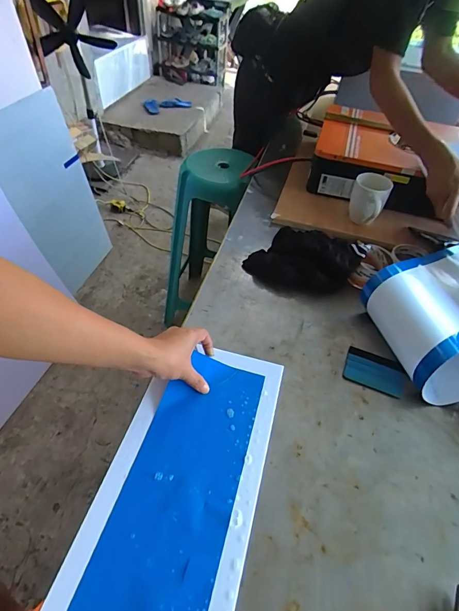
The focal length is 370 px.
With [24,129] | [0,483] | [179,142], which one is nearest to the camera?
[0,483]

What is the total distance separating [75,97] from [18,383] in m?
1.66

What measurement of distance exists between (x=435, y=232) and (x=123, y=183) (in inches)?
72.76

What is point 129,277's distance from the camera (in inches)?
71.79

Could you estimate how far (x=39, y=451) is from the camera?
1.23 m

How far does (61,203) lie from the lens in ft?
5.34

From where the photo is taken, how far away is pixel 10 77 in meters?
1.19

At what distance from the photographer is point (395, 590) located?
0.43 meters

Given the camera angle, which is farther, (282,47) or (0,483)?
(0,483)

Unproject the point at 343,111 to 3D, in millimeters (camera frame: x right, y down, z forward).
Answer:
(338, -579, 1111)

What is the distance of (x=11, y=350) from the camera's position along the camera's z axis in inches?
14.86

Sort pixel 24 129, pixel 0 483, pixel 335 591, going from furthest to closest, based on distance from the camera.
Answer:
pixel 24 129
pixel 0 483
pixel 335 591

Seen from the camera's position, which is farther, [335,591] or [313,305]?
[313,305]

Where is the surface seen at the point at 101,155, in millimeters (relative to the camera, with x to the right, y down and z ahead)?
(-743, -872, 2173)

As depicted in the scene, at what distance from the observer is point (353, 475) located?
0.52 m

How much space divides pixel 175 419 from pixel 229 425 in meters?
0.08

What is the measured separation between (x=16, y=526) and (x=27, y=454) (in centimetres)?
21.0

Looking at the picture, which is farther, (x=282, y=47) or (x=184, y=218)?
(x=184, y=218)

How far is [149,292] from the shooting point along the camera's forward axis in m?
1.72

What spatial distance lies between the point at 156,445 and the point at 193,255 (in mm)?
1315

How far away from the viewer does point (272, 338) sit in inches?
26.45

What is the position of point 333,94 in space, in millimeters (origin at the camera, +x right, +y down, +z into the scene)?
(359, -726, 1284)

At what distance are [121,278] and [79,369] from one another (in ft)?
1.67
